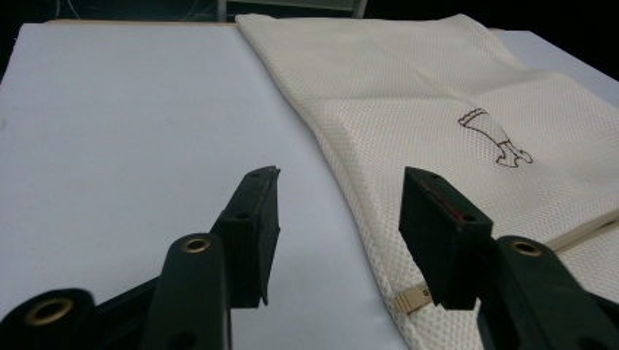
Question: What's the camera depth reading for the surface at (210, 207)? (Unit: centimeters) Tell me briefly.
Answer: Looks like 20.9 cm.

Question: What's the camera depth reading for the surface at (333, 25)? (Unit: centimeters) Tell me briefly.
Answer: Looks like 42.8 cm.

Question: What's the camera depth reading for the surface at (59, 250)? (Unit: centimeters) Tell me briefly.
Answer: Looks like 17.4 cm.

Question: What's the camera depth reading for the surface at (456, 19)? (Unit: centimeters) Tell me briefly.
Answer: Looks like 49.9 cm.

